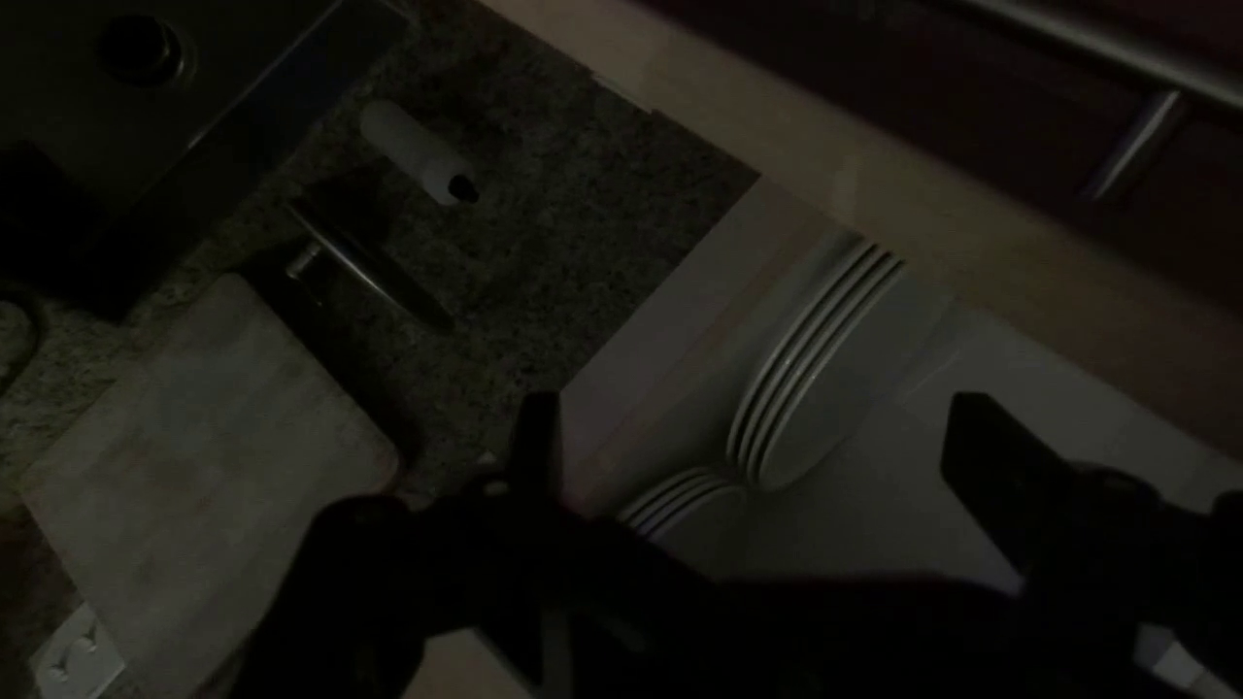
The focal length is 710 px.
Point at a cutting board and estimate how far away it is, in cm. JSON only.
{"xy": [179, 488], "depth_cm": 83.8}
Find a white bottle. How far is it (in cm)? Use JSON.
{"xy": [416, 149], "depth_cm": 87.6}
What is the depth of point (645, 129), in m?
0.903
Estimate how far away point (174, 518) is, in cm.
82.7
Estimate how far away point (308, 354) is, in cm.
85.1
